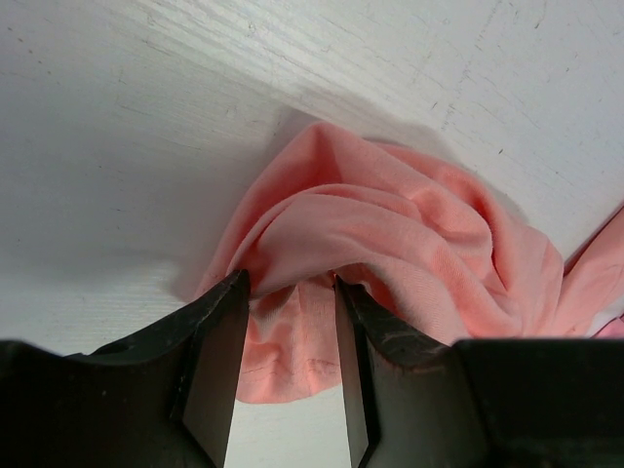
Q1. depth of the spot at (595, 267)
(a) 0.328 m
(b) 0.224 m
A1. a

Q2. How much is the distance from the spot at (460, 223) to the spot at (595, 267)?
(a) 0.153 m
(b) 0.249 m
A2. b

Q3. Range to the spot at (460, 223)?
(a) 0.082 m
(b) 0.163 m
(c) 0.021 m
(d) 0.041 m
A3. b

Q4. What depth would a depth sensor at the camera report for the spot at (135, 274)?
(a) 0.289 m
(b) 0.076 m
(c) 0.148 m
(d) 0.039 m
A4. c

